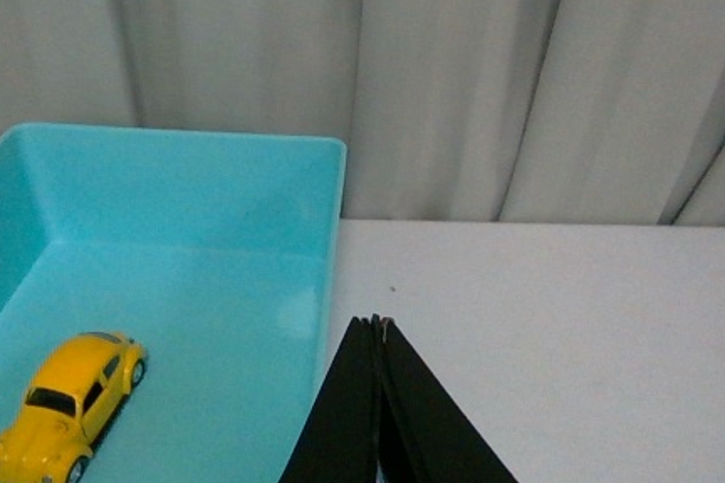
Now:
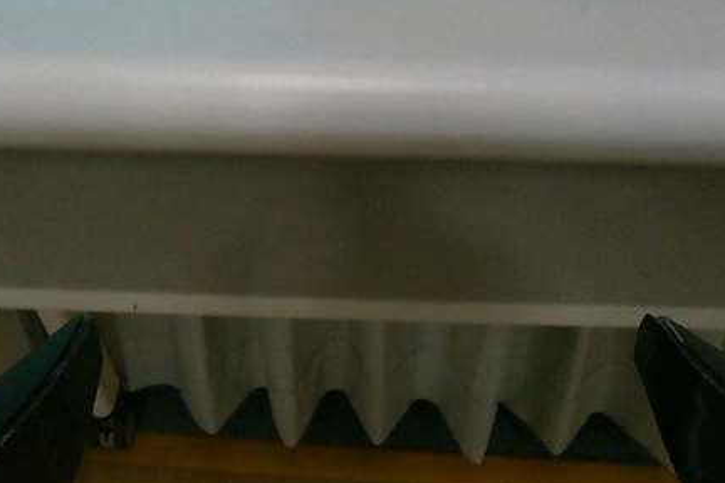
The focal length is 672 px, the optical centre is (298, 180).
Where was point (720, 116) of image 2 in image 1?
out of view
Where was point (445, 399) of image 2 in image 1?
hidden
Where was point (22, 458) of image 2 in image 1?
on the gripper
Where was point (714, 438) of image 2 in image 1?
on the gripper
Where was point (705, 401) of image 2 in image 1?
on the gripper
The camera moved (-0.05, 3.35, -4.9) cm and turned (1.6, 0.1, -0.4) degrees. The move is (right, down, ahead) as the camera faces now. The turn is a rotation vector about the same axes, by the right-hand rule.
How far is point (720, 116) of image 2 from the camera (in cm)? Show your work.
Match in image 1: out of view, so can't triangulate
Depth by eye ≈ 20.7 cm
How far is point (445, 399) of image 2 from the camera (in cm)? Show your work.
Match in image 1: hidden, so can't triangulate
Depth by eye ≈ 89.5 cm
